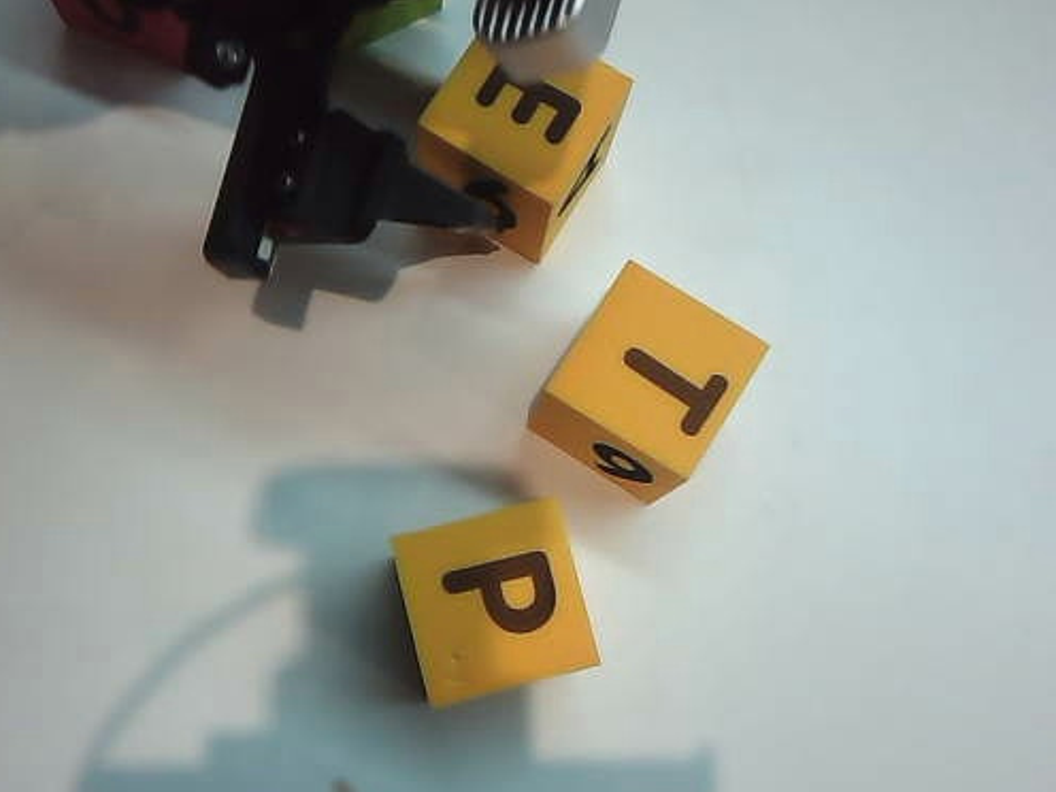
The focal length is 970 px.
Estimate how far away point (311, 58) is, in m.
0.246
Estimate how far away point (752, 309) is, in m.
0.349
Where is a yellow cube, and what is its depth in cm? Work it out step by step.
Position in the image: (486, 582)
Opposite edges: (472, 518), (515, 685)
Span in the image = √((515 - 472)² + (685 - 518)²) = 172 px
True span ≈ 4.9 cm
Distance = focal length · true span / span in the image = 970 · 4.9 / 172 = 27.6 cm
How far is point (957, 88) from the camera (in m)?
0.369
